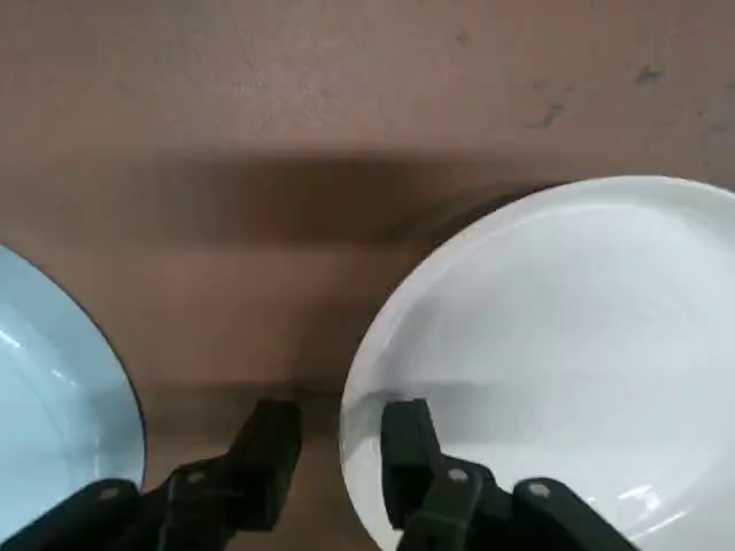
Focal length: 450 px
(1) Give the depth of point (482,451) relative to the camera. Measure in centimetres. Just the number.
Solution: 17.8
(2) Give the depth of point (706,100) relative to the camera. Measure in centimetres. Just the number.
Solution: 14.7
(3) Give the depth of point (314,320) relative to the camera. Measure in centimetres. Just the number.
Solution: 16.4
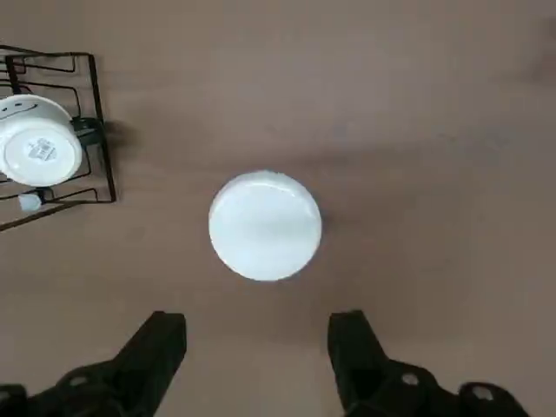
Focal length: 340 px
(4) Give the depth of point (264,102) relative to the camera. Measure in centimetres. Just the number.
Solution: 49.2
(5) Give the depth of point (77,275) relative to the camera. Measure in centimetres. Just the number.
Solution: 60.1
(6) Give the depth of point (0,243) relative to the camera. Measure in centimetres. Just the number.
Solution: 59.6
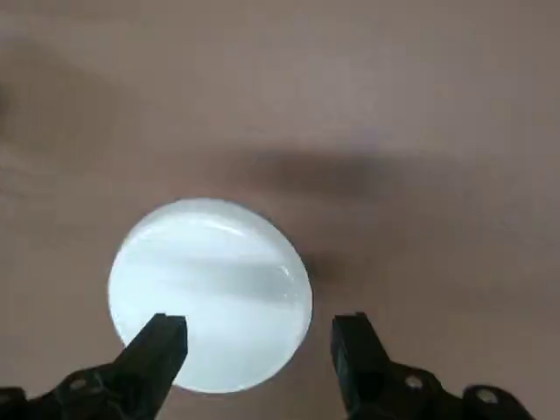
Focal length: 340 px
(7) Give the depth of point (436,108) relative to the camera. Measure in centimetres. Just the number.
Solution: 24.8
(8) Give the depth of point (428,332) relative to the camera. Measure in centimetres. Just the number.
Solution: 29.4
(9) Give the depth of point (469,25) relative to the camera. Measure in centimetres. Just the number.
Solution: 23.3
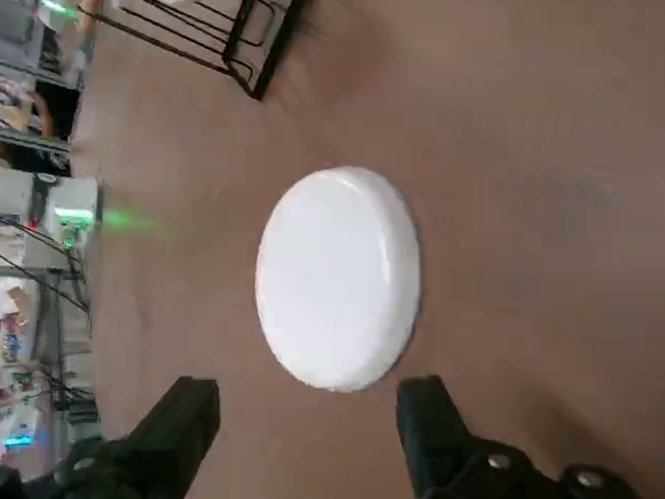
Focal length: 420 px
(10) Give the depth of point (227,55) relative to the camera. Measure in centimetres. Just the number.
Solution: 55.0
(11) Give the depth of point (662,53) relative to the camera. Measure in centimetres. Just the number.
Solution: 19.0
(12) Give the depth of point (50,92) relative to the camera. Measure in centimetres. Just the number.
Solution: 324.5
